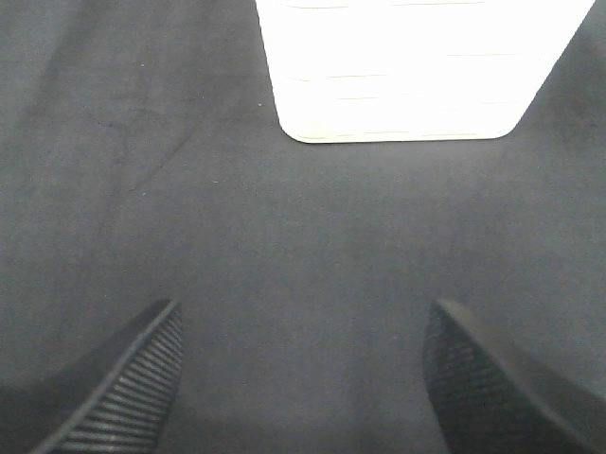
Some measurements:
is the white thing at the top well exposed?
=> no, it's overexposed and looks washed out, with little detail showing.
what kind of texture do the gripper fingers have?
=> parallel ridges
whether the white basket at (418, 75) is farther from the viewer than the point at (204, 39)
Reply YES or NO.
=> NO.
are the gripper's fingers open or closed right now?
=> they're open, with a wide gap between them.
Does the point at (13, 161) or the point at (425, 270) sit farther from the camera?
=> The point at (13, 161).
